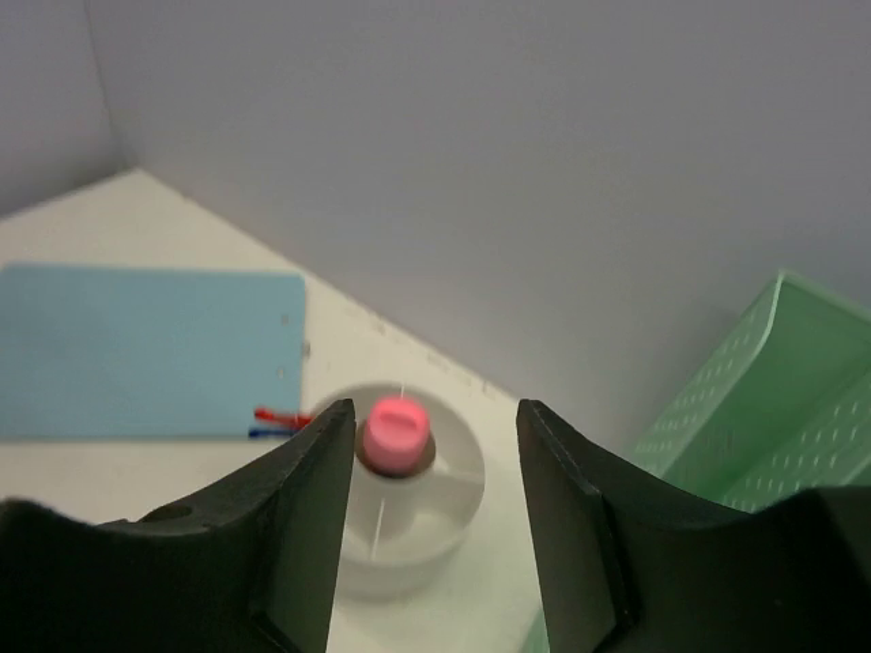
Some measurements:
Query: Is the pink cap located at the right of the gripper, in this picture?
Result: no
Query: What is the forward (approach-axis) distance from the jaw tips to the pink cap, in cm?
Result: 10.3
